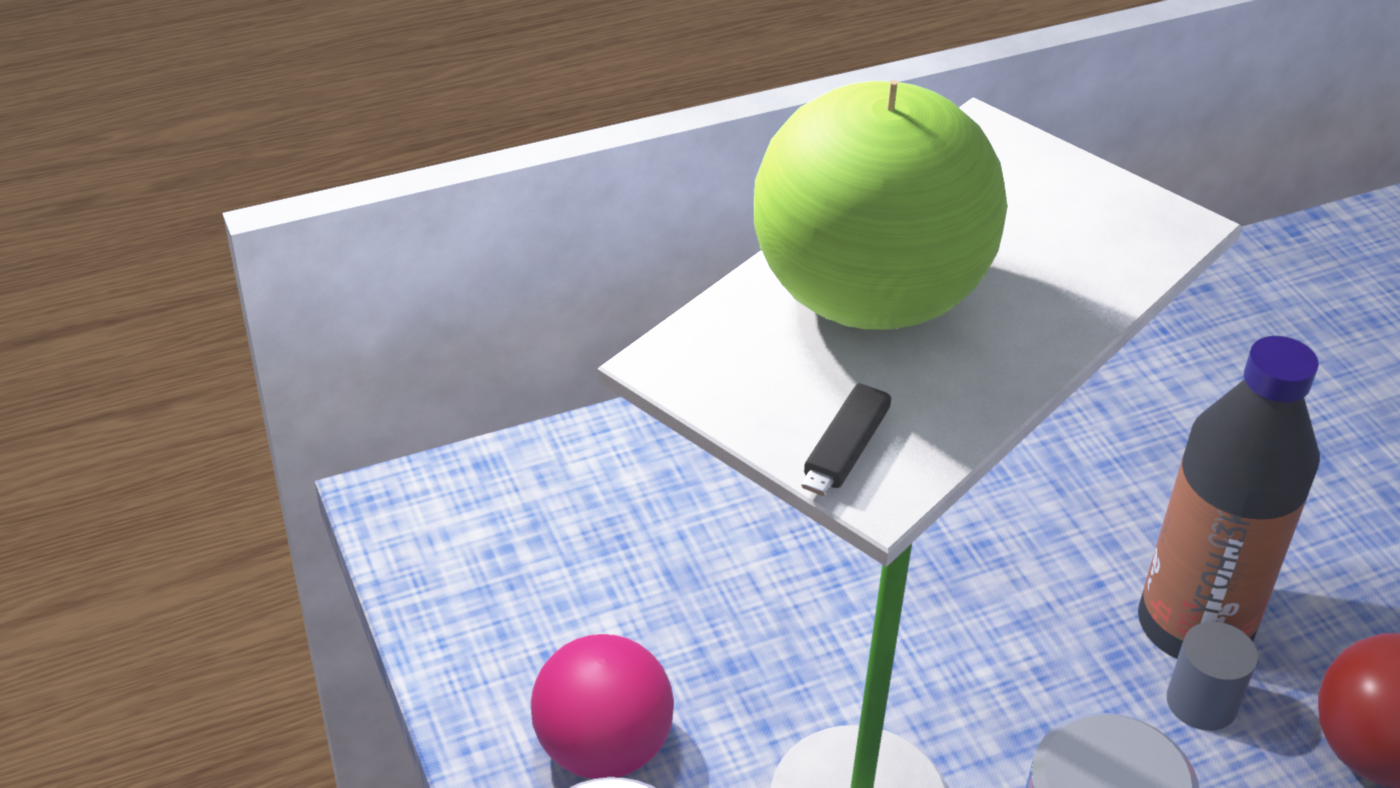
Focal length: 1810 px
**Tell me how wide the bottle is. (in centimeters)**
5.7

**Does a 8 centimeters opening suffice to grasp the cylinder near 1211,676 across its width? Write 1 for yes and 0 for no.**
1

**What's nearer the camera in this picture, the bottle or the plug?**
plug

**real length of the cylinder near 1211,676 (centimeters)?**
5.3

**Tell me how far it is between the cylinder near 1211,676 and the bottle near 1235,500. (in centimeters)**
8.8

